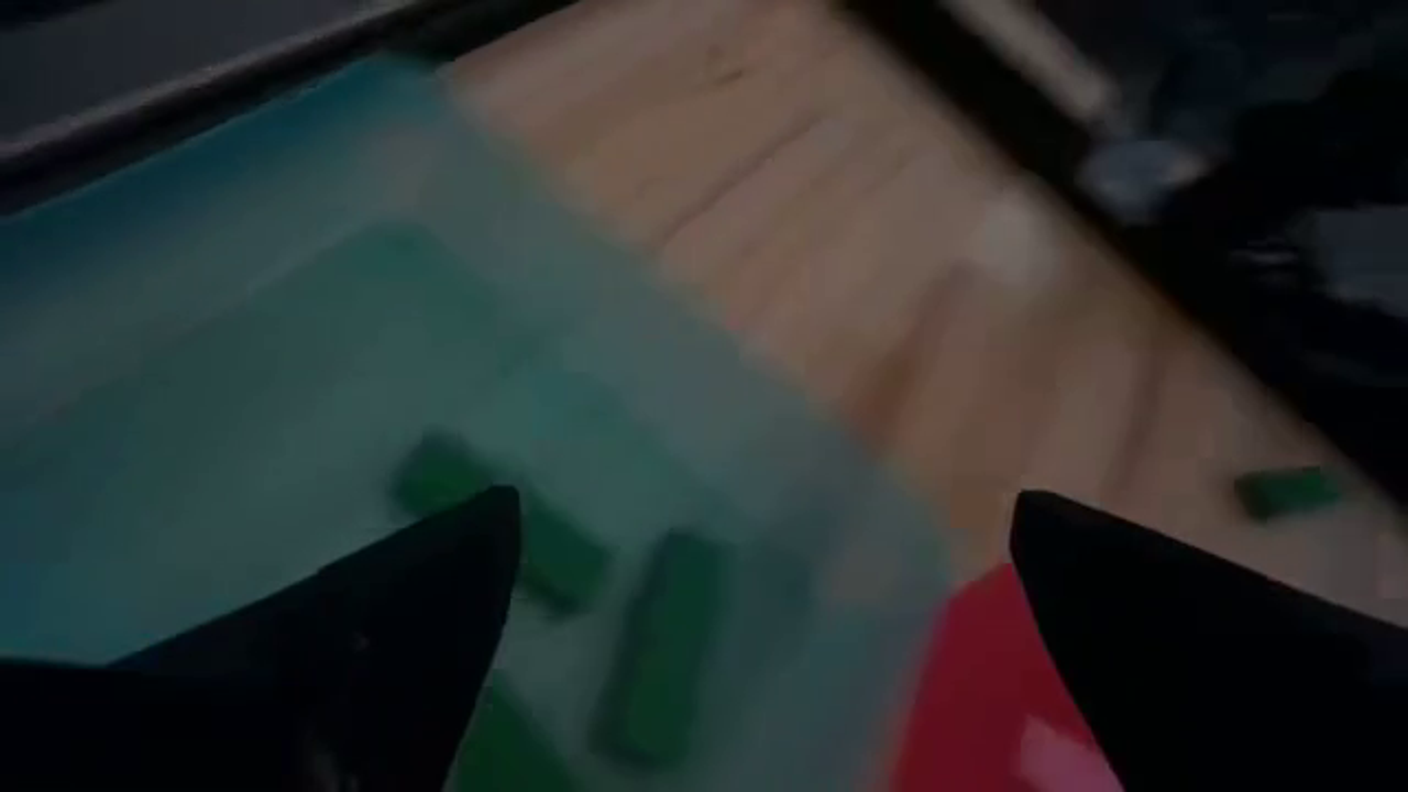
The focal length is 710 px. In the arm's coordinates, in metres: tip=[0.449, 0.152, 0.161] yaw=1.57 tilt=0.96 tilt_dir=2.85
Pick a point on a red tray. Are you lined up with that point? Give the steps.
Red tray: at (1002, 694)
Going straight down, the gripper lands at: (557, 694)
Offset right in the image ≈ 0.184 m
Offset up in the image ≈ 0.010 m
Image right, in the arm's axes = (cos(yaw), sin(yaw)) = (cos(1.57), sin(1.57)) = (0.001, 1.000)
Image up, in the arm's axes = (-sin(yaw), cos(yaw)) = (-1.000, 0.001)
Move = offset right × image right + offset up × image up = 0.184 × (0.001, 1.000) + 0.010 × (-1.000, 0.001) = (-0.010, 0.184) m
Target = tip + move = (0.449, 0.152) + (-0.010, 0.184) = (0.439, 0.336) m
Distance to move = √((-0.010)² + 0.184²) = 0.184 m
Lined up (within 0.02 m)? 0.184 ≥ 0.02, so no
